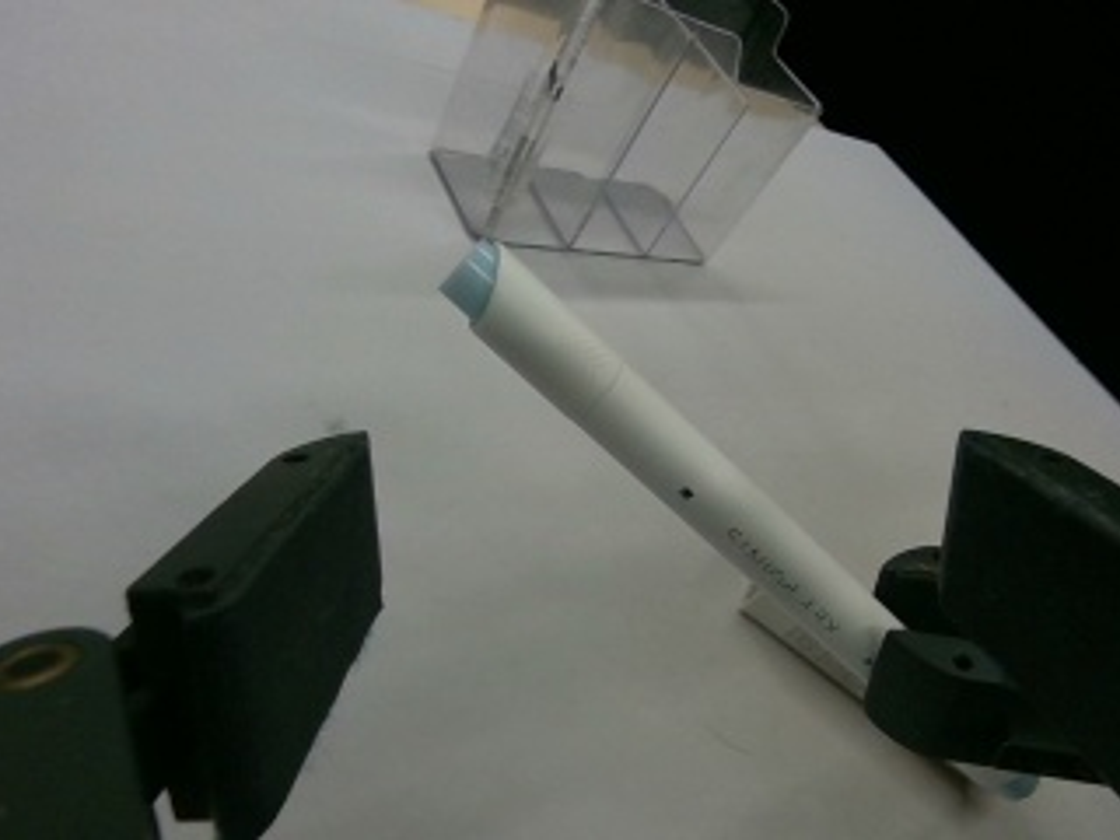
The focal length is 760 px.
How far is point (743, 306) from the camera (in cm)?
35.7
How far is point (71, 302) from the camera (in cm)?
18.7
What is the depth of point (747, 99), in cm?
28.1
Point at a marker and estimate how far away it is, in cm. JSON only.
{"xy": [523, 320], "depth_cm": 11.3}
